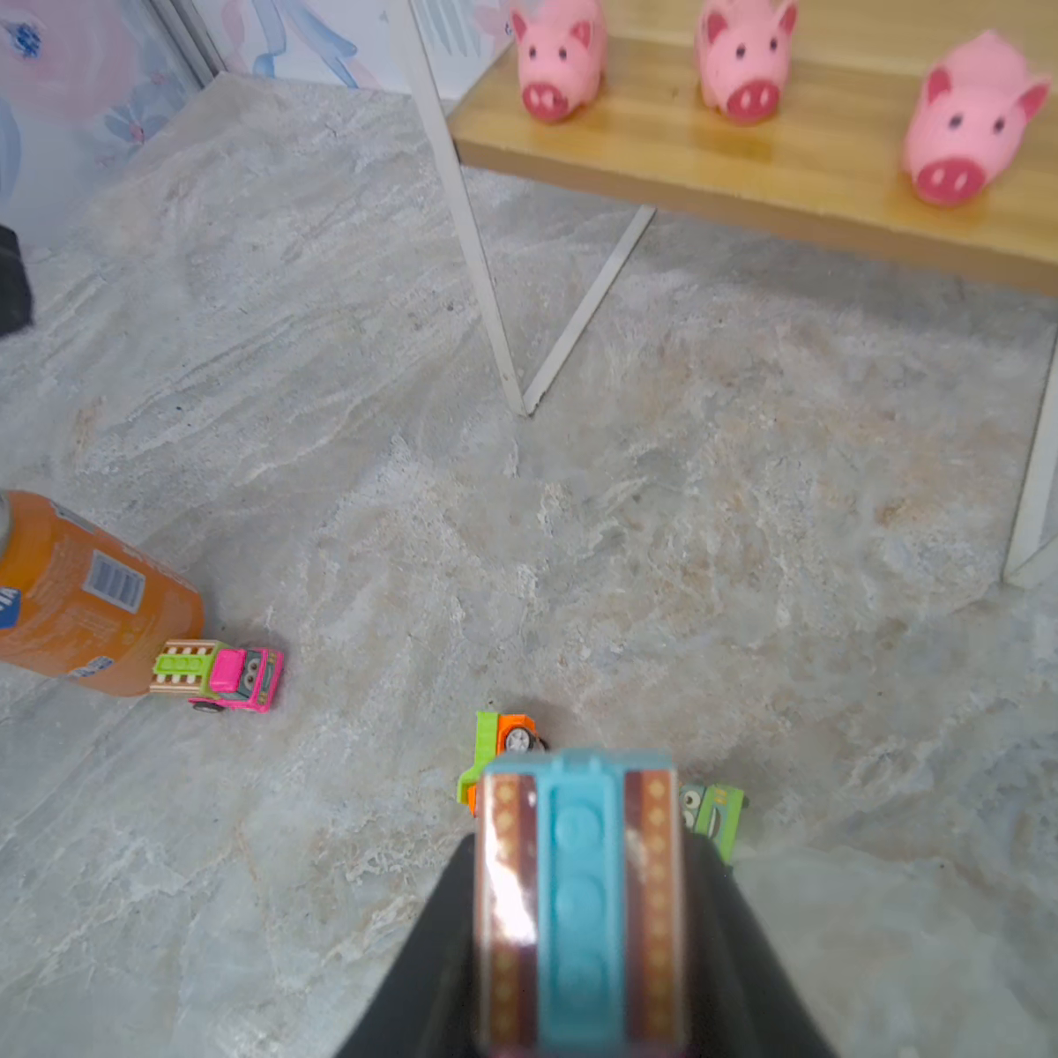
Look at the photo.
is the pink pig seen at <979, 100> thinner than 10 millimeters across
Answer yes or no.
Answer: no
Estimate the distance between the camera and the pink pig seen at <979, 100>. [mm]
Answer: The camera is 165 millimeters from the pink pig seen at <979, 100>.
